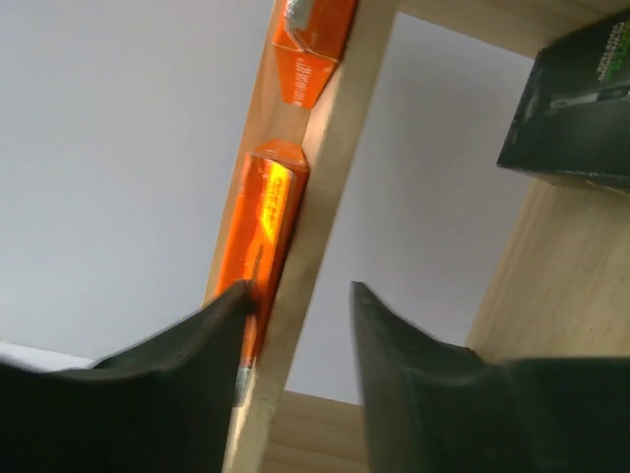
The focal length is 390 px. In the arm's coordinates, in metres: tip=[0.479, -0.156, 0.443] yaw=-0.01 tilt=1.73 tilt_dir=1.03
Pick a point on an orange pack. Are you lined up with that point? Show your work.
Orange pack: at (311, 33)
Where the gripper would land if lowered vertically: (301, 289)
Error right in the picture: about 0.088 m
Error up in the picture: about 0.014 m
Picture right, in the arm's axes = (cos(yaw), sin(yaw)) = (cos(-0.01), sin(-0.01)) = (1.000, -0.010)
Picture up, in the arm's axes = (-sin(yaw), cos(yaw)) = (0.010, 1.000)
Move = error right * picture right + error up * picture up = 0.088 * (1.000, -0.010) + 0.014 * (0.010, 1.000) = (0.088, 0.013) m
Goal = tip + move = (0.479, -0.156) + (0.088, 0.013) = (0.567, -0.143) m
Length of the move = sqrt(0.088^2 + 0.013^2) = 0.089 m
Lined up (within 0.02 m)? 0.089 >= 0.02, so no
